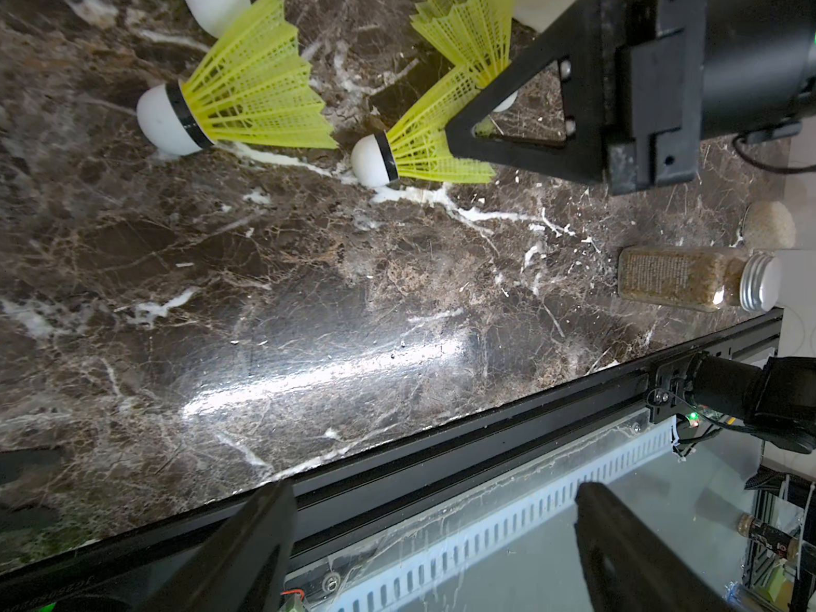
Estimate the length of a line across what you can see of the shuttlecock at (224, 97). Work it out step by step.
Real size ≈ 7.7 cm
Edges: (141, 129), (309, 66)
Apparent size = √((309 - 141)² + (129 - 66)²) = 179 px
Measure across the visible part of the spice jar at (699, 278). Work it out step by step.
Real size ≈ 5.0 cm
Edges: (698, 310), (700, 248)
Apparent size = √((700 - 698)² + (310 - 248)²) = 62 px
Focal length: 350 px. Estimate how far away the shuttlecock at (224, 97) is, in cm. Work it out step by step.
Depth = focal length × real size / apparent size = 350 × 7.7 / 179 = 15.1 cm
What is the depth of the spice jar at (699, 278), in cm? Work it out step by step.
Depth = focal length × real size / apparent size = 350 × 5.0 / 62 = 28.2 cm
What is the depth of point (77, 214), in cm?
15.7
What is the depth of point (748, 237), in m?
0.495
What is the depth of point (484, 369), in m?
0.289
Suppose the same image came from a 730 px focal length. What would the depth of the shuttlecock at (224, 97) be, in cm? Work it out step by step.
Depth = focal length × real size / apparent size = 730 × 7.7 / 179 = 31.4 cm
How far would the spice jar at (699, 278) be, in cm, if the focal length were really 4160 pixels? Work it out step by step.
Depth = focal length × real size / apparent size = 4160 × 5.0 / 62 = 335.5 cm
